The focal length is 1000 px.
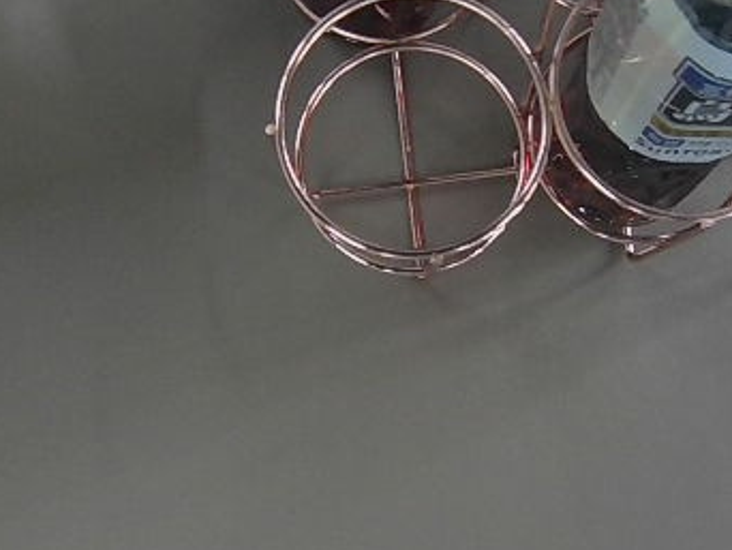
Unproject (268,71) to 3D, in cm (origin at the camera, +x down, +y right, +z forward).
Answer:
(-8.8, -4.2, 43.3)

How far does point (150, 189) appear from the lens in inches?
16.95

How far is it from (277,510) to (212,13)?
0.214 metres

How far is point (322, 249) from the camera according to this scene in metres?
0.425

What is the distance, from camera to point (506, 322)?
1.372 ft

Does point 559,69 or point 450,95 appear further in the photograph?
point 450,95

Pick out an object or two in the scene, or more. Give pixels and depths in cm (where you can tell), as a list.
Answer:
- wire basket (412, 133)
- tea bottle (726, 39): 23.7 cm

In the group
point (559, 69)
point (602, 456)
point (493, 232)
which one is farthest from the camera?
point (602, 456)

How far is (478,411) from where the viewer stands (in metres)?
0.415

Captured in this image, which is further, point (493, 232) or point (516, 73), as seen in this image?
point (516, 73)

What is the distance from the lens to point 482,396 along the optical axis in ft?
1.363

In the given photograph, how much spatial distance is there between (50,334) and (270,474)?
10.9 centimetres

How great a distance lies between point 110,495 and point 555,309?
0.200 meters

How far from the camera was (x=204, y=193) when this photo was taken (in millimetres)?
429

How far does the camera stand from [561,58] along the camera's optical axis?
0.319m

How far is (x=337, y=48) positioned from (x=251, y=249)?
9.5 centimetres

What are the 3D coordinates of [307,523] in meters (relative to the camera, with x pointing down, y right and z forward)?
(0.102, -0.024, 0.414)

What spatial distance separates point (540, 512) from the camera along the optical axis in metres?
0.410
